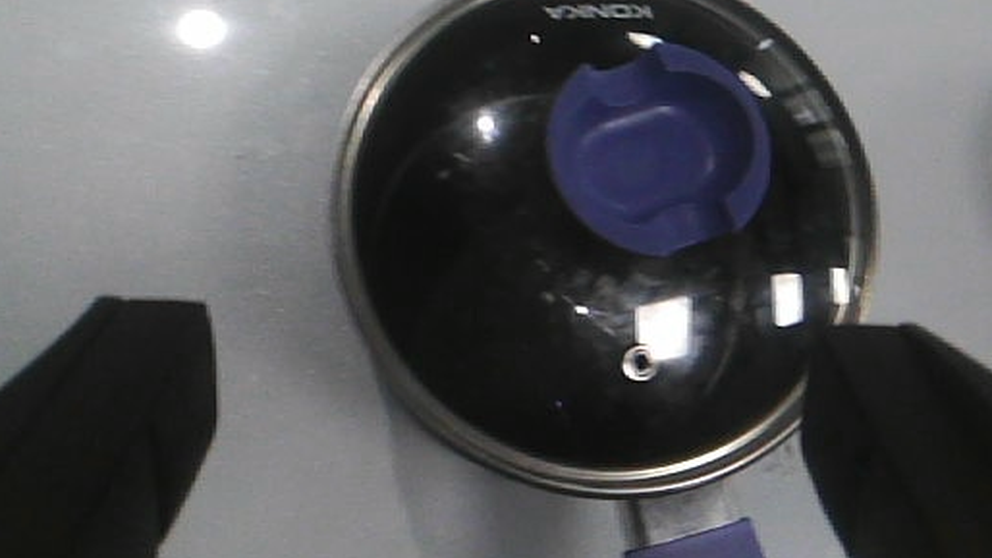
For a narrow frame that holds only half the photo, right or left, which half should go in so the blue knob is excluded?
Left.

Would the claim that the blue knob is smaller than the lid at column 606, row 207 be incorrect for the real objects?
No.

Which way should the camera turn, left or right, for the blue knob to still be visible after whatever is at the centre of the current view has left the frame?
Right.

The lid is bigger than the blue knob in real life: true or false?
True.

